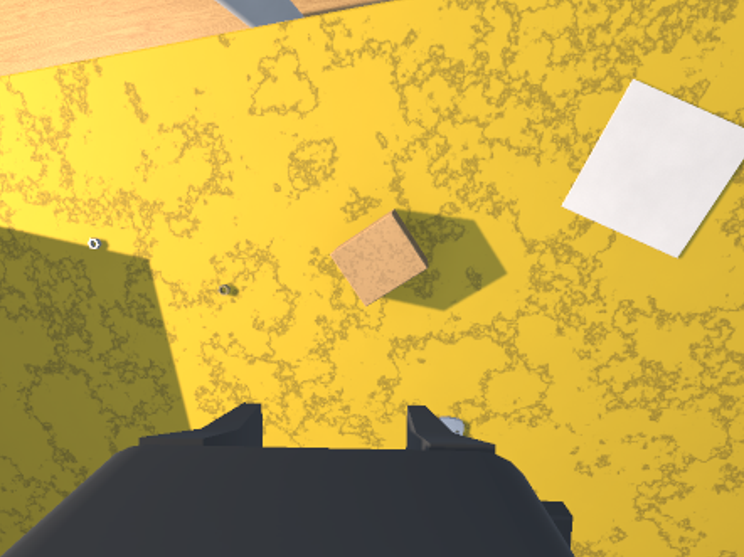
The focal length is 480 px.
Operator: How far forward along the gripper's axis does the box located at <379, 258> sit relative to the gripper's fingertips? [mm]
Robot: 253 mm
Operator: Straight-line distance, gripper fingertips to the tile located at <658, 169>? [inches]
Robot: 14.4 in
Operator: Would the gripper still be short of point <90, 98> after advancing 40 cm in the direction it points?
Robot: no
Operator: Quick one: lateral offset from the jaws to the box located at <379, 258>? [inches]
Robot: right 0.8 in
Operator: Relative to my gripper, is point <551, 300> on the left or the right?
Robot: right
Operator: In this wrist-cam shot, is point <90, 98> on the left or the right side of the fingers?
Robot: left
